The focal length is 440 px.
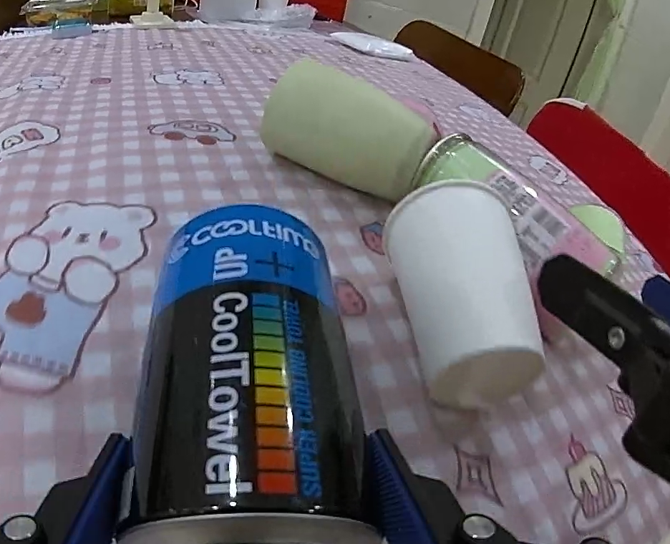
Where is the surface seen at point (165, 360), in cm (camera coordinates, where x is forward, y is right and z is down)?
(10.3, -4.2, 2.2)

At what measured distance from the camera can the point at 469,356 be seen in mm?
162

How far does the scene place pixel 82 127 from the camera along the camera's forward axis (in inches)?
12.05

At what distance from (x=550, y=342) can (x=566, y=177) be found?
390 millimetres

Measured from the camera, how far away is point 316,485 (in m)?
0.081

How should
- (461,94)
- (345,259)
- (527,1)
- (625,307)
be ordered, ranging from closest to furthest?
1. (625,307)
2. (345,259)
3. (461,94)
4. (527,1)

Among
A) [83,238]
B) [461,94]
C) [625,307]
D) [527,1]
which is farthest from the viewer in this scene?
[527,1]

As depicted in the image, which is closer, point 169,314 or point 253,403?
point 253,403

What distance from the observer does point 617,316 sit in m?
0.102

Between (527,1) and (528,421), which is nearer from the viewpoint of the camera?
(528,421)

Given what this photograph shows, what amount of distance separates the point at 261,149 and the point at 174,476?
0.293 metres

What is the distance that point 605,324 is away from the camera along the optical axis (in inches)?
4.15

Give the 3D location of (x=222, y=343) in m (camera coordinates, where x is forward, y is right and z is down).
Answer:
(0.102, -0.026, 0.017)

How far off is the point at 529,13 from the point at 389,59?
1.795m

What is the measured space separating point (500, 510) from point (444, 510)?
107 mm

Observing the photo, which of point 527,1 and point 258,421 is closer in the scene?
point 258,421

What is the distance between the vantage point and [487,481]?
169 mm

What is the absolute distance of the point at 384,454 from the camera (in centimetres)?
9.9

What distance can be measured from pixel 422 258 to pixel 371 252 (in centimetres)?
7.2

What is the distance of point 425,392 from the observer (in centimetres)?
19.7

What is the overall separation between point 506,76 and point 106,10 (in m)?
0.829

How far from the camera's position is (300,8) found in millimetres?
774

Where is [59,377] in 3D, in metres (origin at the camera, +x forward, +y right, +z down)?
(0.146, -0.108, 0.040)
